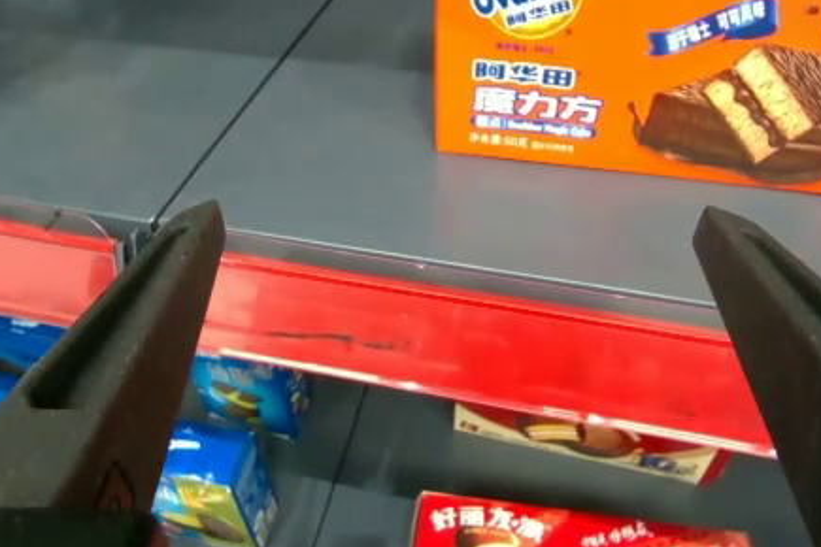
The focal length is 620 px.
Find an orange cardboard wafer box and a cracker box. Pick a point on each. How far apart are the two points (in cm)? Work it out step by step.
Orange cardboard wafer box: at (706, 42), depth: about 22.0 cm
Cracker box: at (480, 534), depth: about 46.0 cm
Gap in the image plane: about 29.5 cm
Depth gap = 46.0 - 22.0 = 24.0 cm
Straight-line distance = sqrt(gap in the image plane^2 + depth gap^2) = sqrt(29.5^2 + 24.0^2) = 38.0 cm
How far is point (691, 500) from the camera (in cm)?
58.8
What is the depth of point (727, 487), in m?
0.597
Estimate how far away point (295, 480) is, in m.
0.602
